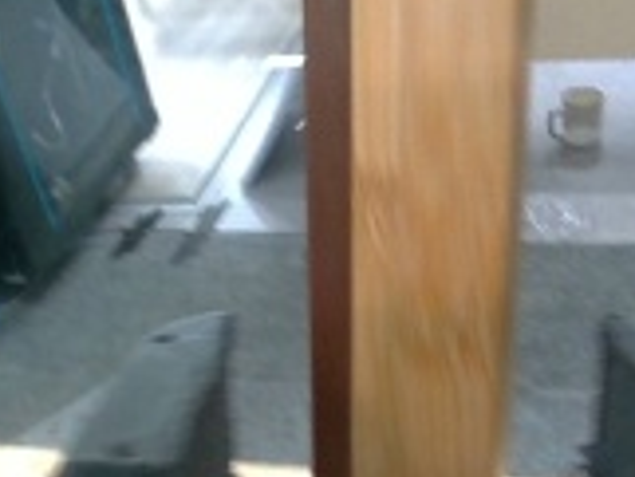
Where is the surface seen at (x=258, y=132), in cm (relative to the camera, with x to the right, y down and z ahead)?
(-14.0, -25.2, 210.6)

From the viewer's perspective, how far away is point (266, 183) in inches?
74.60

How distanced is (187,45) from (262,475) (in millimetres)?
2436

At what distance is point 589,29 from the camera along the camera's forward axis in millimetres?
1369

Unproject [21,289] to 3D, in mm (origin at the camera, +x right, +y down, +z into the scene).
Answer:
(-549, 98, 1610)

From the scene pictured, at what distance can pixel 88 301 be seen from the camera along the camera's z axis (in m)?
1.626

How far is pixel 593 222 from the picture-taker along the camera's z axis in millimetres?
1603

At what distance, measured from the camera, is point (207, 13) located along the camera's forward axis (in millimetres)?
2878

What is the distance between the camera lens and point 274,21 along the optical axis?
271.8cm

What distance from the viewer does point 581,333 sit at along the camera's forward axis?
4.469ft

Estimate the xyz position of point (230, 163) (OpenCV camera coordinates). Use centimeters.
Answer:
(-19.7, -16.7, 199.9)

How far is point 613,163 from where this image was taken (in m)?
1.759

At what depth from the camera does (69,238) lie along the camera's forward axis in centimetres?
177.5
